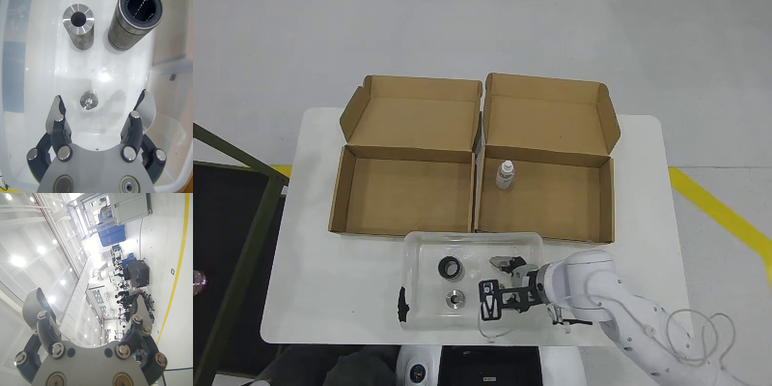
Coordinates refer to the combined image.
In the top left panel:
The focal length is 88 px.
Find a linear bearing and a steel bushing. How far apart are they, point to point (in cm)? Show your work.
Linear bearing: at (135, 23), depth ≈ 8.6 cm
Steel bushing: at (79, 34), depth ≈ 10.3 cm
Offset in the image plane ≈ 6.2 cm
Depth offset = 10.3 - 8.6 = 1.7 cm
Straight-line distance = √(offset in the image plane² + depth offset²) = √(6.2² + 1.7²) = 6.4 cm
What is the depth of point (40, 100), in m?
0.159
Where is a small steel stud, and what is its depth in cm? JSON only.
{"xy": [89, 103], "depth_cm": 12.3}
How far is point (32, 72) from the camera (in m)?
0.151
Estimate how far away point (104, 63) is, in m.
0.159
